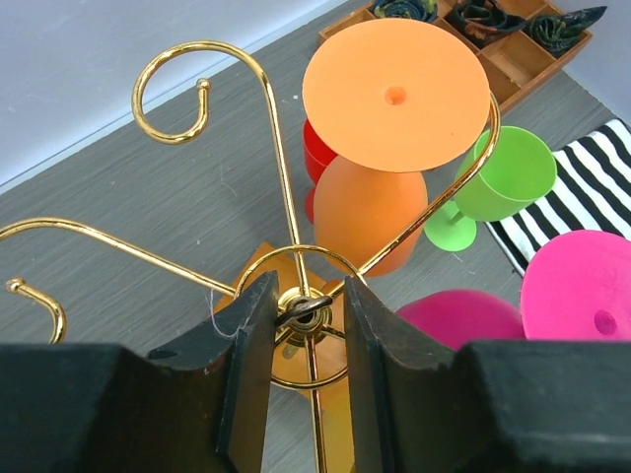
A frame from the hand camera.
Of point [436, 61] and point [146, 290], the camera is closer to point [436, 61].
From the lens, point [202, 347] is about 3.1 inches away.
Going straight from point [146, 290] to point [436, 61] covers 16.5 inches.
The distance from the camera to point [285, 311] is 5.9 inches.
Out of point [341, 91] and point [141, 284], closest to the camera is point [341, 91].
